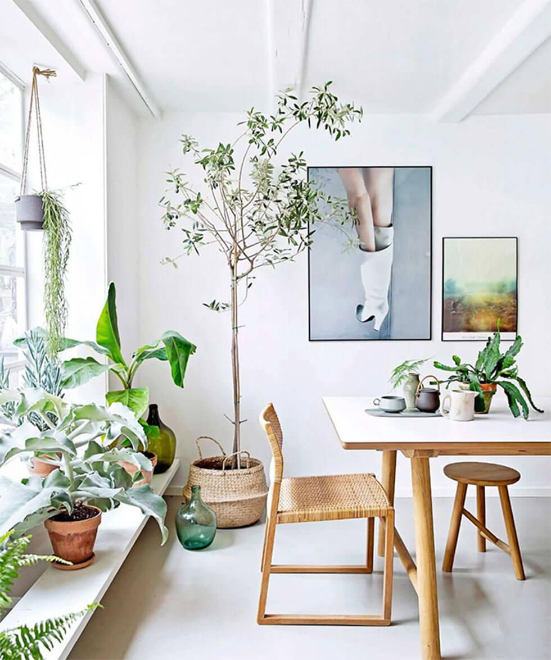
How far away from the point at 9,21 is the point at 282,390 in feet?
8.74

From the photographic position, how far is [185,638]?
8.10ft

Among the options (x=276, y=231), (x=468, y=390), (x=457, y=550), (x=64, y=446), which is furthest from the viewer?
(x=276, y=231)

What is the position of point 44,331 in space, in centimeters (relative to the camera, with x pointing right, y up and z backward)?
(-112, -1, -310)

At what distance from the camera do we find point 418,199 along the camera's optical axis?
4316 millimetres

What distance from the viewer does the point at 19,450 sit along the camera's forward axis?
2.29 m

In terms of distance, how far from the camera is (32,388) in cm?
269

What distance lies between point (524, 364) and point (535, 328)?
261 mm

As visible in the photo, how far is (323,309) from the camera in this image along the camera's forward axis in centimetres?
432

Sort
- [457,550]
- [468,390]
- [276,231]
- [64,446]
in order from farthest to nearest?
[276,231] → [457,550] → [468,390] → [64,446]

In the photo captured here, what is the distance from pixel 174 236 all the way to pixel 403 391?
2088mm

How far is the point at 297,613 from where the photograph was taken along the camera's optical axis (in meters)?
2.67

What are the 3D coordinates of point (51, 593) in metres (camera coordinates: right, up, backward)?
(-0.78, -0.92, -2.24)

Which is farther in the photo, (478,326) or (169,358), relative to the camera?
(478,326)

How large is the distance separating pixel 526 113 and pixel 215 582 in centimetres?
354

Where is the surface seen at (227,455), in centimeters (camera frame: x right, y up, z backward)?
(-32, -83, -423)

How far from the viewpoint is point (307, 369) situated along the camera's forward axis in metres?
4.37

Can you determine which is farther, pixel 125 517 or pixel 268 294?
pixel 268 294

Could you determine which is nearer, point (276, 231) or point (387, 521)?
point (387, 521)

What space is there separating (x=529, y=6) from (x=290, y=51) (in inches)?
44.0

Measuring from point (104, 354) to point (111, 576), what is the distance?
1.24 meters

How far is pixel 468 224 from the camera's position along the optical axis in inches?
171

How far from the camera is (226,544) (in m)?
3.49
